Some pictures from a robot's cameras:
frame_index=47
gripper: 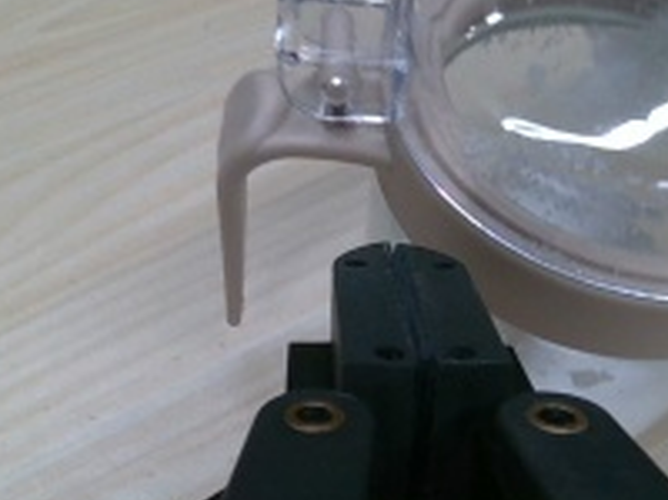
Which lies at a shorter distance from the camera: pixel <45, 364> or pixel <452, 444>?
pixel <452, 444>
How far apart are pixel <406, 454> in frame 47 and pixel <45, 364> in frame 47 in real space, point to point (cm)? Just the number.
13.4
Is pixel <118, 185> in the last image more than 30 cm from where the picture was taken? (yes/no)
no
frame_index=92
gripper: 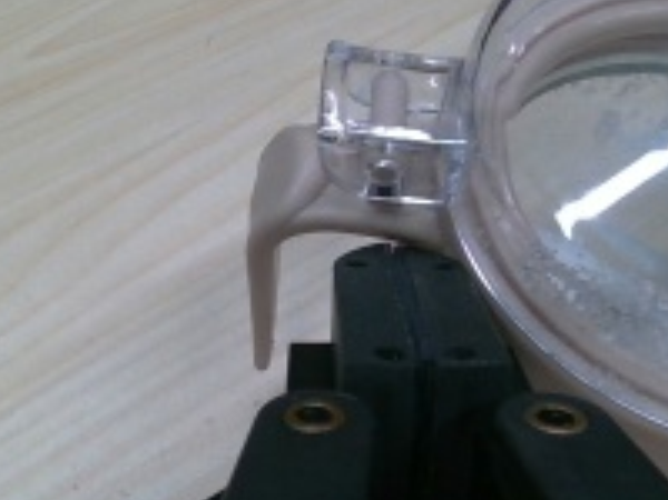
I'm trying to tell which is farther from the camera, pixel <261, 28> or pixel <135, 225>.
pixel <261, 28>
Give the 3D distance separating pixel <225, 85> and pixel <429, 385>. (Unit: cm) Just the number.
17.0
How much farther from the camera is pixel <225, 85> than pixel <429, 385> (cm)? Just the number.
15.0
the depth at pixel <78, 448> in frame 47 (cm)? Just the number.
17.6
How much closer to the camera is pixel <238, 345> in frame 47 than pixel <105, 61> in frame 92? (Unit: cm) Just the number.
4.6
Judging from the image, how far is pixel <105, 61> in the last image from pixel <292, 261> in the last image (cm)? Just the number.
9.6
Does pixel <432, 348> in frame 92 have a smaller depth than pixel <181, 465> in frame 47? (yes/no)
yes
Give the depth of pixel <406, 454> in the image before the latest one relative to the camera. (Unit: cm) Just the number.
8.3
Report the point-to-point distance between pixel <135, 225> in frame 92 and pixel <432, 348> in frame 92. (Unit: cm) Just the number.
14.0
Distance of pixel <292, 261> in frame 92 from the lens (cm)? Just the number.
19.9
